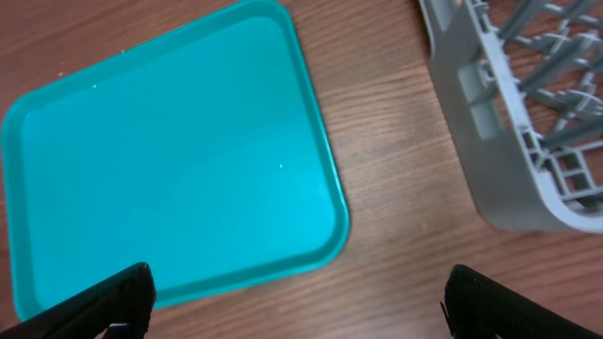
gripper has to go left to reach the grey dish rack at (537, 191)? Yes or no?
no

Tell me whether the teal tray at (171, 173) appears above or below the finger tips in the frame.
The teal tray at (171, 173) appears above the finger tips in the frame.

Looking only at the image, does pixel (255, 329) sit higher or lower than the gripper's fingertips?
Pixel (255, 329) is lower in the image.

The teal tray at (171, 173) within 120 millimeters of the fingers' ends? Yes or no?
no

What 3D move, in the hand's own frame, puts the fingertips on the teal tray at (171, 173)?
Go 0.150 meters left, 0.082 meters down and 0.246 meters forward.

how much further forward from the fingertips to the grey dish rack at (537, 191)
The grey dish rack at (537, 191): 0.090 meters.

